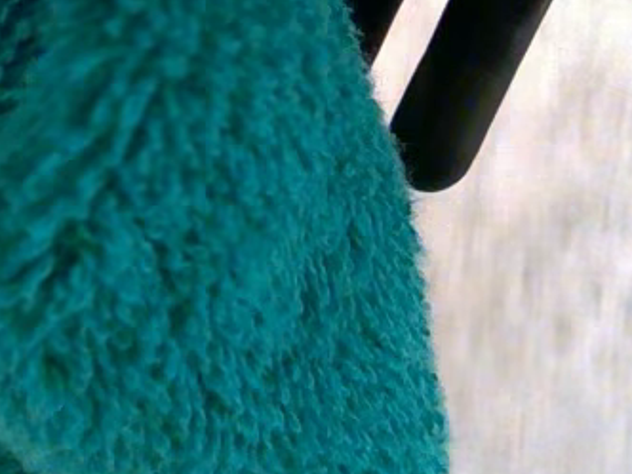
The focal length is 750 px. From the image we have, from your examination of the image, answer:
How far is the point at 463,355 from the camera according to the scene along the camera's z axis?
49.6cm

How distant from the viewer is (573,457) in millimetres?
496

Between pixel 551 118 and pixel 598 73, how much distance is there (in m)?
0.060

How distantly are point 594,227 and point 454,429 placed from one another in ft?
0.576

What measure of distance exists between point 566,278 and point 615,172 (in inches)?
3.67

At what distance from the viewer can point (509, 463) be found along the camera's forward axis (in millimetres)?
484

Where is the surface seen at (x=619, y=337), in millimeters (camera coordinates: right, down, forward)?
(193, 64, 527)

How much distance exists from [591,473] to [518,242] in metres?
0.145

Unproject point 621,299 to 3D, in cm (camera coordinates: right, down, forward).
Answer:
(19.9, 4.0, 53.6)

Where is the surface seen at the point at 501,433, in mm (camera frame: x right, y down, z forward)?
(110, 118, 488)

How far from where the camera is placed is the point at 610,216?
0.552 m

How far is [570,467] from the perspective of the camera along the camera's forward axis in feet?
1.619

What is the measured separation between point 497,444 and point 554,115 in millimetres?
236

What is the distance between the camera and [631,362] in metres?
0.524

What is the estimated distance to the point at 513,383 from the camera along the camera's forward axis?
49.9 centimetres

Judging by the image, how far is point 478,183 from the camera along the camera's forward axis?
1.751ft

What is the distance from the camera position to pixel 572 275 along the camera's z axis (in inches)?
20.92
